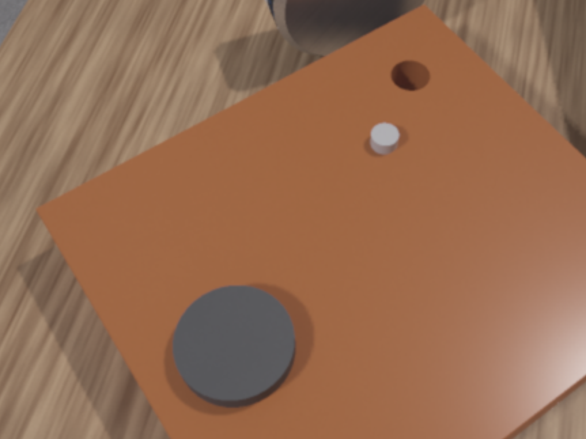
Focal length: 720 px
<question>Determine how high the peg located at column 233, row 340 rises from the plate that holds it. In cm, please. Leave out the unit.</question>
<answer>0.9</answer>
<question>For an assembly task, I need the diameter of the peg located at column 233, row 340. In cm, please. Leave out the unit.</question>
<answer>4.4</answer>
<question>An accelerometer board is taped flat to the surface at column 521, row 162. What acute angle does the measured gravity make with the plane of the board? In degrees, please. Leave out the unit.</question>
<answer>90</answer>
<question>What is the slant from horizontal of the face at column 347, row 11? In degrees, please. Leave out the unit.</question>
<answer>90</answer>
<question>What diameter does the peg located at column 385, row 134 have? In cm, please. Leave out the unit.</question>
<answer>1.2</answer>
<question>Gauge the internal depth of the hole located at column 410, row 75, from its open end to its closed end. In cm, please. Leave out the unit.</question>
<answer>1.7</answer>
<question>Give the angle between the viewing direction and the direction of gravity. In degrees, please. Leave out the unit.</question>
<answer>30</answer>
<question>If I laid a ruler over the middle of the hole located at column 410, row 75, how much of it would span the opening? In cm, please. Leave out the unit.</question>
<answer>1.8</answer>
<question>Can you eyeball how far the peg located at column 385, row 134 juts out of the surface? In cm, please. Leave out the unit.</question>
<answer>0.6</answer>
